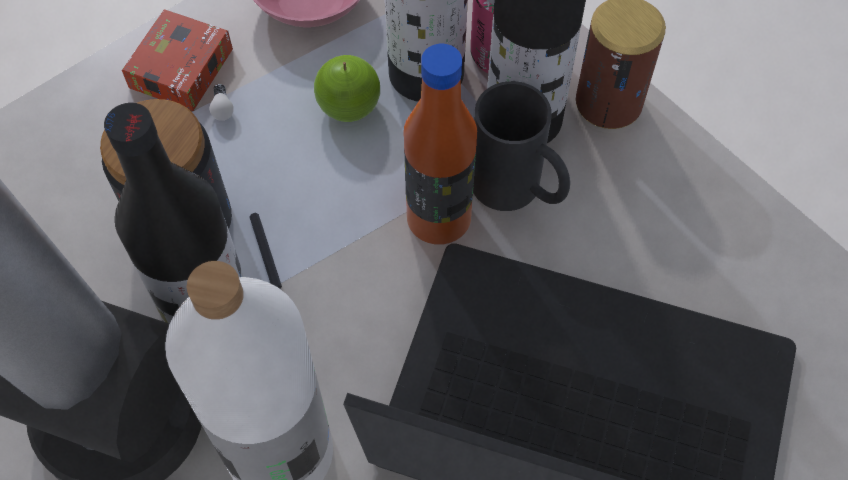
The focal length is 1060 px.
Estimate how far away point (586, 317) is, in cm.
92.1
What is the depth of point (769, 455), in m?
0.862
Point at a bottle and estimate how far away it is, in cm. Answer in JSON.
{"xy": [440, 151], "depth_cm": 84.1}
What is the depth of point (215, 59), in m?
1.048
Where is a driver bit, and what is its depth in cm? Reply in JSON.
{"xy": [265, 250], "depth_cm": 95.8}
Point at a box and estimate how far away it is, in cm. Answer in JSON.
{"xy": [178, 59], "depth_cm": 103.5}
